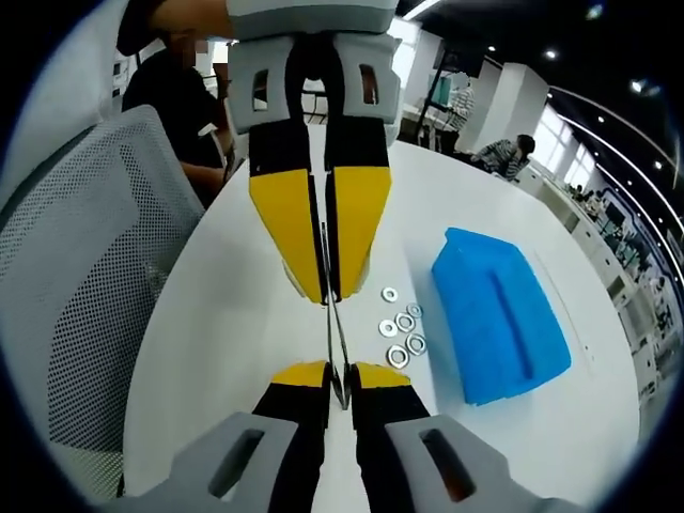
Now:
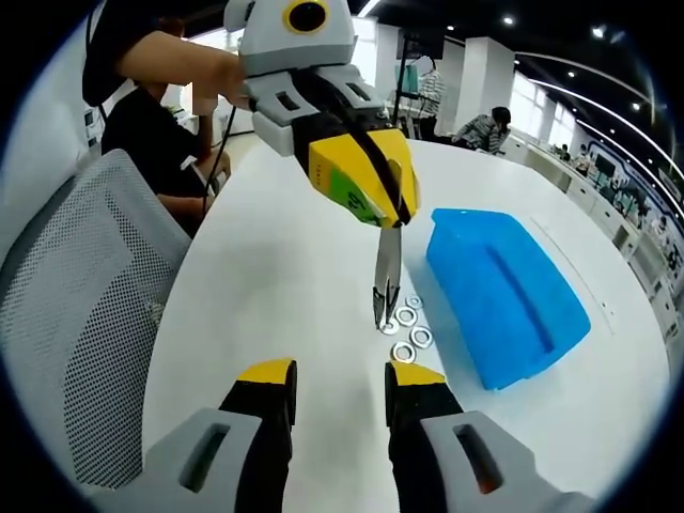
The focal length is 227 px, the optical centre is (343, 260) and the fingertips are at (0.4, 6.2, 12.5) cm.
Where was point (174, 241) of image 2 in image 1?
[187, 207]
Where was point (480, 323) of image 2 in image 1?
[472, 341]
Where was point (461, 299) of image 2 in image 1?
[458, 316]
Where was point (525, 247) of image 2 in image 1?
[524, 279]
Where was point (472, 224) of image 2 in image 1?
[480, 248]
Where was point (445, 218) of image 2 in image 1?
[456, 237]
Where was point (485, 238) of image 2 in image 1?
[489, 264]
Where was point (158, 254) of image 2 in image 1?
[170, 219]
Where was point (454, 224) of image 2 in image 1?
[464, 245]
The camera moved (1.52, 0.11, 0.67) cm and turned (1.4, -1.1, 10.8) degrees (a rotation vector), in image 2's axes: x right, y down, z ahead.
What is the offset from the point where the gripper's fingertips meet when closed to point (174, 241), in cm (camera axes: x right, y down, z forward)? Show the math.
Match in image 1: (187, 207)
Lens distortion: too large to triangulate
Estimated depth: about 21.5 cm
Right of the camera: about -20.2 cm
Down from the camera: about -2.3 cm
From the fingertips = (right, down, depth) - fingertips = (-20.2, -2.3, 21.5) - (0.4, 6.2, 12.5) = (-20.6, -8.5, 9.0) cm
Between the fingers? no
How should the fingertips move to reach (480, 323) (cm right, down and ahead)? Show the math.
Match in image 1: (472, 341)
Lens distortion: too large to triangulate
Estimated depth: about 14.3 cm
Right of the camera: about 10.3 cm
Down from the camera: about 4.7 cm
From the fingertips = (right, down, depth) - fingertips = (10.3, 4.7, 14.3) - (0.4, 6.2, 12.5) = (9.9, -1.5, 1.8) cm
Between the fingers? no
